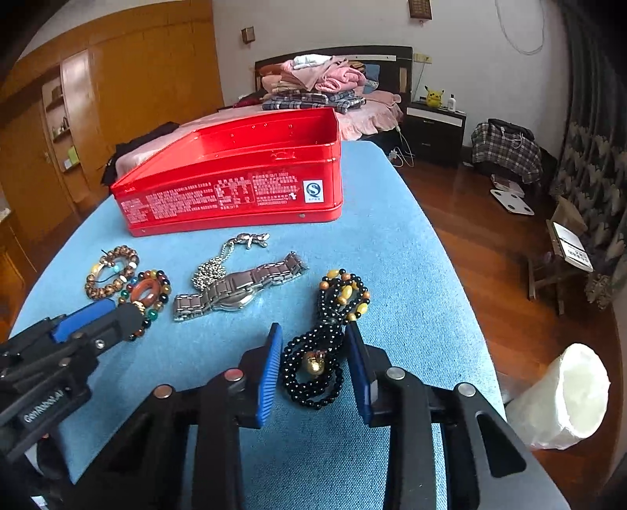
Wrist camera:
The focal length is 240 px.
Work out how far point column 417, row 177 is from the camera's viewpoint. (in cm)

146.9 centimetres

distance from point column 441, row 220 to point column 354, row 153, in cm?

94.5 centimetres

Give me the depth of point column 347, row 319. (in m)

0.129 metres

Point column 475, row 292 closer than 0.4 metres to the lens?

No

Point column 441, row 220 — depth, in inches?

42.8 inches

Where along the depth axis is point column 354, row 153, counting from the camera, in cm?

34.7 centimetres

